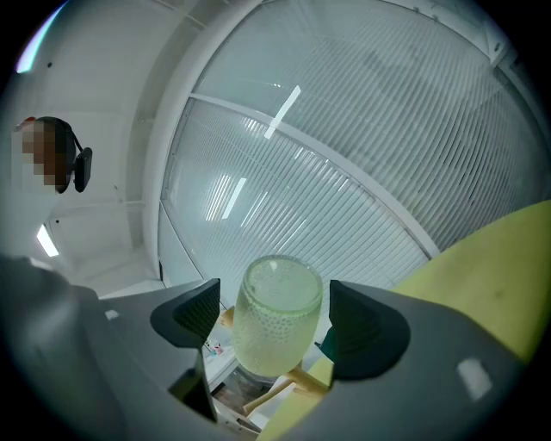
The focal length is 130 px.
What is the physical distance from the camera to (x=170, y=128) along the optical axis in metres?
0.852

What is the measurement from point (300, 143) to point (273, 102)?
0.224 metres

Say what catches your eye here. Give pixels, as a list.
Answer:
- wooden peg (270, 392)

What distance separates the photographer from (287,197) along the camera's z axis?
0.483 meters

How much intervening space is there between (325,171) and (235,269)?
650 millimetres

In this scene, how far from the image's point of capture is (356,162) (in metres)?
0.338

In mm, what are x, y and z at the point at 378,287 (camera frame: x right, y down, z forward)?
(367, 245, 360)

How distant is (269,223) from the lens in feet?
1.768

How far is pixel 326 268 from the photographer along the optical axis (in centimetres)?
44.9

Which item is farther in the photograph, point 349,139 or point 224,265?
point 224,265

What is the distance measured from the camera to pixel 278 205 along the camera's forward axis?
1.662ft

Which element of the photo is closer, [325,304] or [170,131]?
[325,304]

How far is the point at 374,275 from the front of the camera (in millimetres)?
365

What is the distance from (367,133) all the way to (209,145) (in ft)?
2.534

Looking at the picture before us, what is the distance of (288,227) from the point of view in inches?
19.66

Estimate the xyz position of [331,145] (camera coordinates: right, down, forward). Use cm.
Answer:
(17.8, -23.4, 36.6)

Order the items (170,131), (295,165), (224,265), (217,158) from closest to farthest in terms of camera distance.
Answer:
1. (295,165)
2. (217,158)
3. (224,265)
4. (170,131)

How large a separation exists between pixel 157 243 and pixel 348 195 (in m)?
2.298
